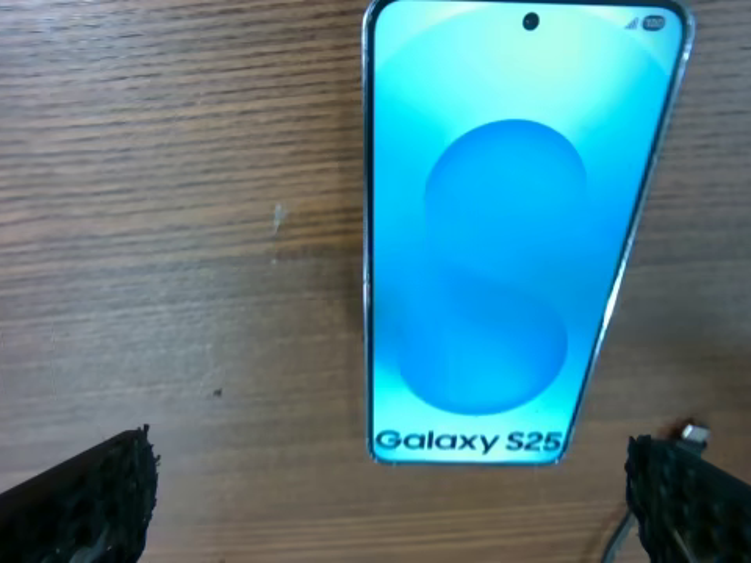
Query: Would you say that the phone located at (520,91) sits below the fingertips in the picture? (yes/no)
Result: No.
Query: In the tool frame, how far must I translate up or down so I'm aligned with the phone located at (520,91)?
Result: Up 6.1 centimeters.
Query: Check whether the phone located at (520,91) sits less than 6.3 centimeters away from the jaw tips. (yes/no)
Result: No.
